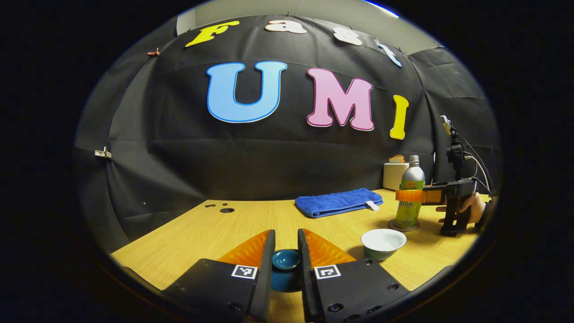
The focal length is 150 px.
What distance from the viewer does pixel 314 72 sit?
49.1cm

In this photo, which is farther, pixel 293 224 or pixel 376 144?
pixel 376 144

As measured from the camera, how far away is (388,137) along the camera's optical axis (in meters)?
0.646

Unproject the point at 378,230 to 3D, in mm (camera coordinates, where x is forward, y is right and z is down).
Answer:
(196, 171, 136)

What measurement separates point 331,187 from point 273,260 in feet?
1.997

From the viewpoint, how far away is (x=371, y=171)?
68.6 cm

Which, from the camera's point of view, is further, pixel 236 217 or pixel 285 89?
pixel 285 89

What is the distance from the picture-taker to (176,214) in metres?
0.481

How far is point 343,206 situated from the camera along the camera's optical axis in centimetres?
45.6

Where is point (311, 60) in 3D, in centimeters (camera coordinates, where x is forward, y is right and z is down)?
(47.9, 12.1, -54.0)

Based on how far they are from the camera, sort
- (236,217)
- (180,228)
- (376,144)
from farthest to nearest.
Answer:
(376,144), (236,217), (180,228)

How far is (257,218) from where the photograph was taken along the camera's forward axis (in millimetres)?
419

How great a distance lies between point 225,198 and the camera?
0.583 metres

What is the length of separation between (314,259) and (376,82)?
889 mm

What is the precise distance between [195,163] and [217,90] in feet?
1.122

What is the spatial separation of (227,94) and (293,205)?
564 millimetres

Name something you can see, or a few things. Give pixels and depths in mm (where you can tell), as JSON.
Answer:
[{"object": "blue towel", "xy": [338, 202], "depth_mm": 494}, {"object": "wooden table", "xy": [210, 233], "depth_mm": 285}, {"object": "water bottle", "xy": [409, 213]}, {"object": "white toaster", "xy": [394, 175], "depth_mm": 625}]

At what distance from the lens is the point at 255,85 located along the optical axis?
0.469 m
